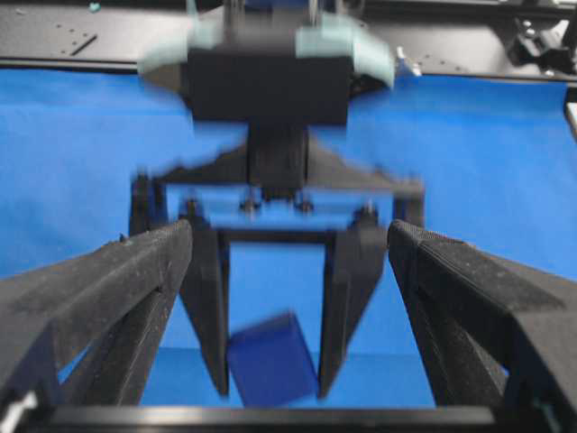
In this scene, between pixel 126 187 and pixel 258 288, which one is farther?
pixel 126 187

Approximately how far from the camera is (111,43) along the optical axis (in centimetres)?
65.8

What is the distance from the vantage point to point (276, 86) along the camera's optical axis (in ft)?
0.635

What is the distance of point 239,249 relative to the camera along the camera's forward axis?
1.580 feet

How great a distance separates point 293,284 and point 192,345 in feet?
0.306

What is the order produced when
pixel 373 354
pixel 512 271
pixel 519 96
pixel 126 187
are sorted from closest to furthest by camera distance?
1. pixel 512 271
2. pixel 373 354
3. pixel 126 187
4. pixel 519 96

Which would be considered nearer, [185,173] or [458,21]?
[185,173]

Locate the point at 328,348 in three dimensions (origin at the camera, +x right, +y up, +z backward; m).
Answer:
(0.023, -0.061, -0.259)

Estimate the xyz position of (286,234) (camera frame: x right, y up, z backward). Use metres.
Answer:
(0.003, -0.010, -0.261)

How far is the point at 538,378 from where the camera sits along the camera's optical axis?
0.085 m

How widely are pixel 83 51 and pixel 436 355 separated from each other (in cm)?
61.6

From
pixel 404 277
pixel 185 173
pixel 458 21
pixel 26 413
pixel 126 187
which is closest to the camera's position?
pixel 26 413

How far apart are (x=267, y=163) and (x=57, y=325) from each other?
0.163 m

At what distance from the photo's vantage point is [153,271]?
0.448ft

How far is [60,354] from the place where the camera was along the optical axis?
0.093 metres

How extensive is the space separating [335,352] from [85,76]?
46.2cm

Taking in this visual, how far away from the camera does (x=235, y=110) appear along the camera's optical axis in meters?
0.199

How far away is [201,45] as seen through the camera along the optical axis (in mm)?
187

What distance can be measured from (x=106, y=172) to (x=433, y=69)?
373 millimetres

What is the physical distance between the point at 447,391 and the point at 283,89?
0.369ft

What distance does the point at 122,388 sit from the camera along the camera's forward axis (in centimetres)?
12.5

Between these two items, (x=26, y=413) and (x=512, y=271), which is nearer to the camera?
(x=26, y=413)

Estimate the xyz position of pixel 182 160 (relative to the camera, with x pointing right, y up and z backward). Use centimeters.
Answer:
(-9.0, 4.9, -54.0)
